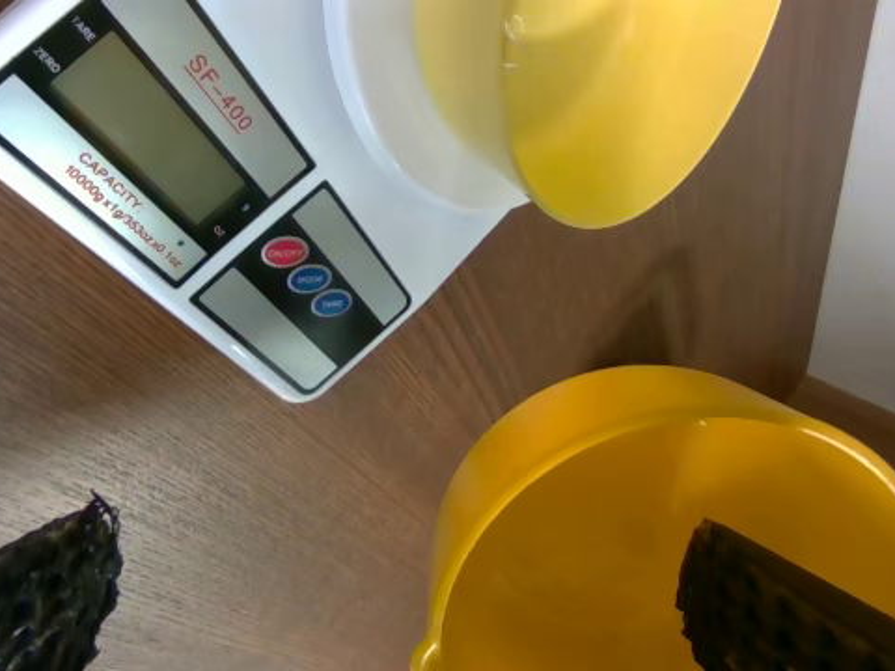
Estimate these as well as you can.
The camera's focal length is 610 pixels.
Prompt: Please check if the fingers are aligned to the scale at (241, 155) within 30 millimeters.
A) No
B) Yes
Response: A) No

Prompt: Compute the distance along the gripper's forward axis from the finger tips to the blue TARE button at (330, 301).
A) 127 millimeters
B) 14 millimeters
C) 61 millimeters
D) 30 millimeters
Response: A) 127 millimeters

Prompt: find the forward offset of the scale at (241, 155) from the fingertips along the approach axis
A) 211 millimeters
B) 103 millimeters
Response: B) 103 millimeters

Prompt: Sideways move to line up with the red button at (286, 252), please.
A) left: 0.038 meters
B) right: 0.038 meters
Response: A) left: 0.038 meters

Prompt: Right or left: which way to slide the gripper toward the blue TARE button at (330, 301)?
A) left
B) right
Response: A) left

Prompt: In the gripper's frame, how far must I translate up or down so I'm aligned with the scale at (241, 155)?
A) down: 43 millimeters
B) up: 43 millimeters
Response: B) up: 43 millimeters

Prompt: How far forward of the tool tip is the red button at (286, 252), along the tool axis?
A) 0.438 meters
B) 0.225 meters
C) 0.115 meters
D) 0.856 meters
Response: C) 0.115 meters

